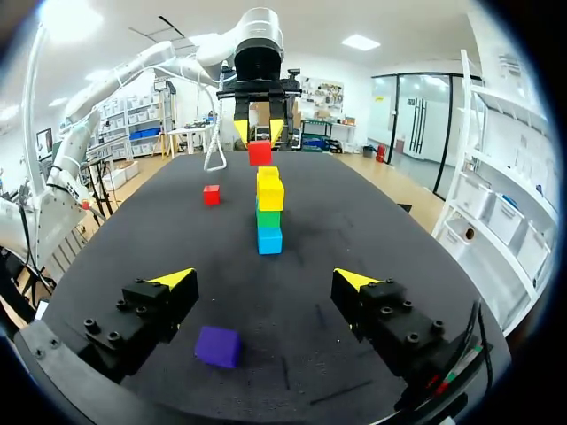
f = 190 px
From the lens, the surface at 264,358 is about 12 cm away.
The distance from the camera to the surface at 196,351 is 10 cm.
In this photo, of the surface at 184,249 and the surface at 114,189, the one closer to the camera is the surface at 184,249.
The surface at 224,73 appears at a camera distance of 28 cm.
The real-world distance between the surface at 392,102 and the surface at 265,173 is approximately 489 cm.
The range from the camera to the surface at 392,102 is 329 cm.
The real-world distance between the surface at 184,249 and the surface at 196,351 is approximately 17 cm.
